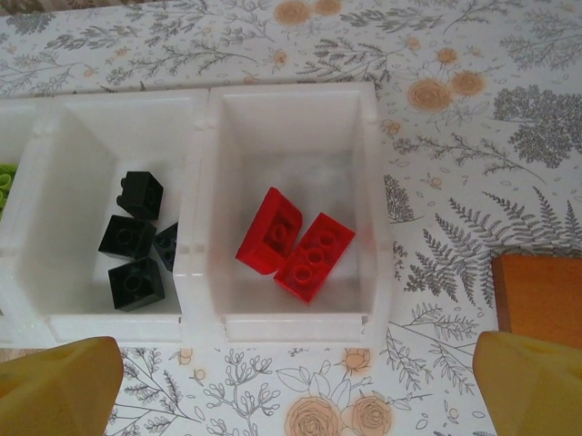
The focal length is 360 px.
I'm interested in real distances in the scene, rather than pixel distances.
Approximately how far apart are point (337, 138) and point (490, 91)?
167mm

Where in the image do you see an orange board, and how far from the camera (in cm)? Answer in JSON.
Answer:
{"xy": [541, 295], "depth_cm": 25.1}

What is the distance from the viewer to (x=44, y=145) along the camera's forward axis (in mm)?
253

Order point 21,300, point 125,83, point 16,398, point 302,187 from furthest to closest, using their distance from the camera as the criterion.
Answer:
1. point 125,83
2. point 302,187
3. point 21,300
4. point 16,398

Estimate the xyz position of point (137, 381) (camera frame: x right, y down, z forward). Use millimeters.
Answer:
(-117, 123, 264)

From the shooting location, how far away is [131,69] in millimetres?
380

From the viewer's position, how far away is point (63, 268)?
0.26m

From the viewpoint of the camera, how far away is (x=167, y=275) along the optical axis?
0.29 metres

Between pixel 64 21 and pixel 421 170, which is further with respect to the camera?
pixel 64 21

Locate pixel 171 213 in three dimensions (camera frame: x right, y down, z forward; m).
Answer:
(-0.107, -0.004, 0.310)

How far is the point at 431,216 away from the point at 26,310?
11.99 inches

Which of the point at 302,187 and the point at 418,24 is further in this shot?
the point at 418,24

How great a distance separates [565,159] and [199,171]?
311 millimetres

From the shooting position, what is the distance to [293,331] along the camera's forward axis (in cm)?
23.3

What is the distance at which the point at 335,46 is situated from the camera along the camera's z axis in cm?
37.3

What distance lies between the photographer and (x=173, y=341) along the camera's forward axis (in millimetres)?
240

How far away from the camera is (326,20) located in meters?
0.39

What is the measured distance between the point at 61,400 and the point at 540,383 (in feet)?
0.32
